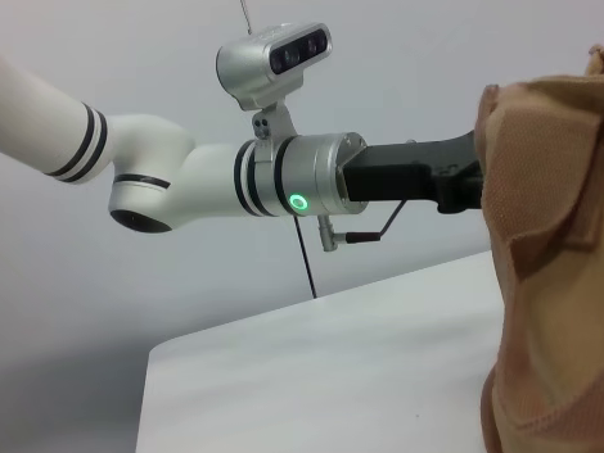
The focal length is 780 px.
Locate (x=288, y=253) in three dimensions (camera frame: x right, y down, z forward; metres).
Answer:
(-0.015, 0.029, 0.847)

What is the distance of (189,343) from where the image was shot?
795mm

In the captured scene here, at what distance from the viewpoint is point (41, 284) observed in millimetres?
811

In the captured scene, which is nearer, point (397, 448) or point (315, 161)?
point (397, 448)

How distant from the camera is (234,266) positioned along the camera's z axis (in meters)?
0.840

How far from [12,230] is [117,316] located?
0.453ft

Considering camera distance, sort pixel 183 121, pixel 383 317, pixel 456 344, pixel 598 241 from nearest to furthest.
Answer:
pixel 598 241
pixel 456 344
pixel 383 317
pixel 183 121

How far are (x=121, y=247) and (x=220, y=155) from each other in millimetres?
260

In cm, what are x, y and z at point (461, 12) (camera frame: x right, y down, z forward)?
(17.6, -23.6, 85.2)

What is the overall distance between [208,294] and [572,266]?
505 mm

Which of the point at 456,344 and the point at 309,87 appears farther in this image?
the point at 309,87

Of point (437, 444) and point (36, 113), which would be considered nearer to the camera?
point (437, 444)

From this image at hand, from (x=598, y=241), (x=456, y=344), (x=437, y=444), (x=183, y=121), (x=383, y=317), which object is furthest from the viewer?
(x=183, y=121)

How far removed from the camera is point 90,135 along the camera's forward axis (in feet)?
1.899

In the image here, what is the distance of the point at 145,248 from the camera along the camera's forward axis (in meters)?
0.821

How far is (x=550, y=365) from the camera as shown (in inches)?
15.27

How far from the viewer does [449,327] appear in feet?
2.175

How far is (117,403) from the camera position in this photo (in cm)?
84.1

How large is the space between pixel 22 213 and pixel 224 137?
220 millimetres

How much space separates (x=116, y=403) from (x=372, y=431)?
1.356ft

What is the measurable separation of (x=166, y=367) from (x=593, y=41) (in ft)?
1.919

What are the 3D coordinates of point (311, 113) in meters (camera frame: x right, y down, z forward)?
(0.011, -0.125, 0.852)

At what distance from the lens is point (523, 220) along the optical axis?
39.9 centimetres
